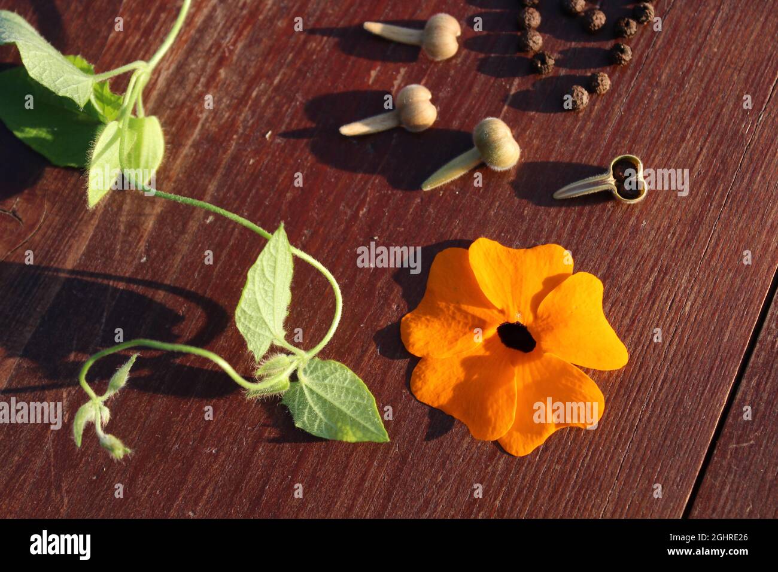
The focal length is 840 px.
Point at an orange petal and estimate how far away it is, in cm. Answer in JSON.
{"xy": [449, 310], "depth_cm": 14.9}
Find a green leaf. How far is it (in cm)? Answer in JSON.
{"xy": [266, 295], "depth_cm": 13.8}
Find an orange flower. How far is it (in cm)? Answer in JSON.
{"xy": [511, 342], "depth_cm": 15.0}
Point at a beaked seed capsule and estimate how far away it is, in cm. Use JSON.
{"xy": [401, 114], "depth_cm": 15.2}
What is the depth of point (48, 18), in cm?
15.6
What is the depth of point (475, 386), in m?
0.147
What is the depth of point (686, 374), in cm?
15.0
